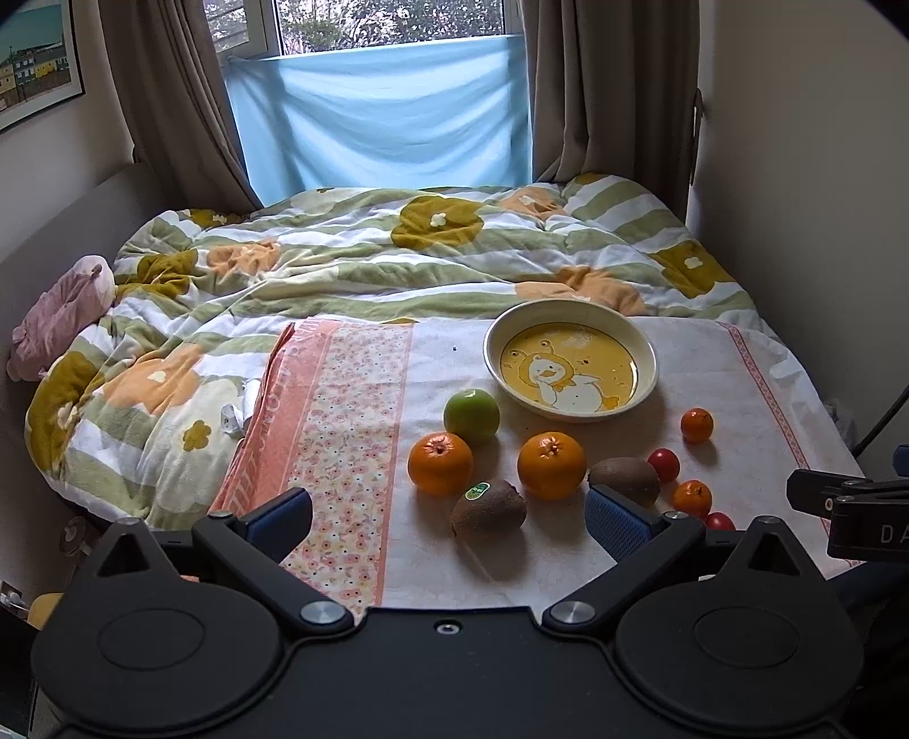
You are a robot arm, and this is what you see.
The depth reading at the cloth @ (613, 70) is 96.1 cm.
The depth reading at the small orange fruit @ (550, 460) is 34.0 cm.
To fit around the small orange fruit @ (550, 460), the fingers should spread 5.9 cm.
